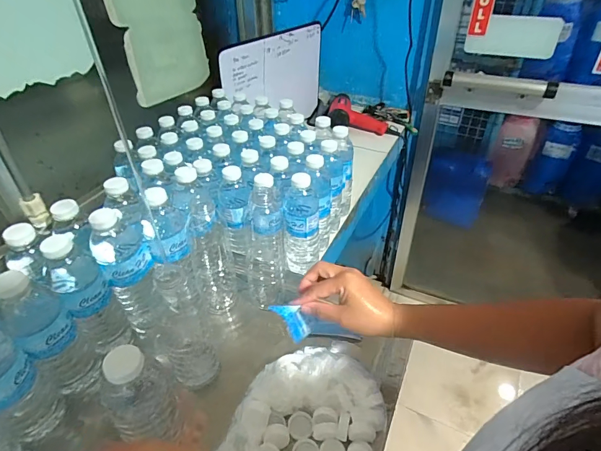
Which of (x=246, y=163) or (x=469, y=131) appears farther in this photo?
(x=469, y=131)

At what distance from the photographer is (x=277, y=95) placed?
3.643 feet

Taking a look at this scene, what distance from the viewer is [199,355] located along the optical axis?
521 mm

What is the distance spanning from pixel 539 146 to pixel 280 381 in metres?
2.055

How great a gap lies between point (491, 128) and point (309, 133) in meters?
1.655

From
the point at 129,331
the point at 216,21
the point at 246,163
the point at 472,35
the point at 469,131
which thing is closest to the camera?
the point at 129,331

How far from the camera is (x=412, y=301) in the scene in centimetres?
170.7

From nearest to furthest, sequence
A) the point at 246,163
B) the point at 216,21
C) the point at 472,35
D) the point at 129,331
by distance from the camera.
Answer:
the point at 129,331, the point at 246,163, the point at 472,35, the point at 216,21

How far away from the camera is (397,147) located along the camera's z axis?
3.946 ft

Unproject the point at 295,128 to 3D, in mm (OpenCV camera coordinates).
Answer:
(-10, -209, 799)

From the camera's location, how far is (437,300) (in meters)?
1.671

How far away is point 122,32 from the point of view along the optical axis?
720 mm

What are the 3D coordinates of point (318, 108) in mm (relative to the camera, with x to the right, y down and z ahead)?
(63, -407, 1286)

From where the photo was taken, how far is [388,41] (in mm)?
1186

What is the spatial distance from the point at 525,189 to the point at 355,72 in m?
1.371

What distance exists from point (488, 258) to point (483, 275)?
4.24 inches

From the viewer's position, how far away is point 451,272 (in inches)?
87.95

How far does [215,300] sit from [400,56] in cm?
99.9

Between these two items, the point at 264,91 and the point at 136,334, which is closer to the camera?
the point at 136,334

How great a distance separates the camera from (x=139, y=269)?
51.5cm

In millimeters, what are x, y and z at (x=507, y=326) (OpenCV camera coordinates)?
(236, 114, 422)

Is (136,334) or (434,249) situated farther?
(434,249)

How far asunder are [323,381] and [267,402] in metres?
0.073
